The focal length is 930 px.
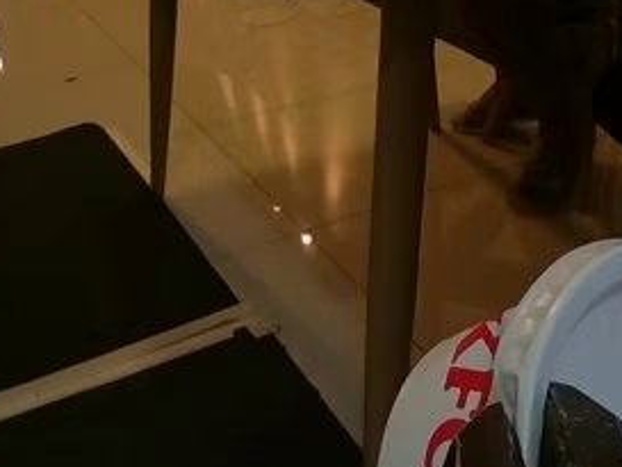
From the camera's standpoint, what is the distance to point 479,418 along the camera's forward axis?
94mm

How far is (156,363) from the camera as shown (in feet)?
4.57

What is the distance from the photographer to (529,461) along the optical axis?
0.09 metres

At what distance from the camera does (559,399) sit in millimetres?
94
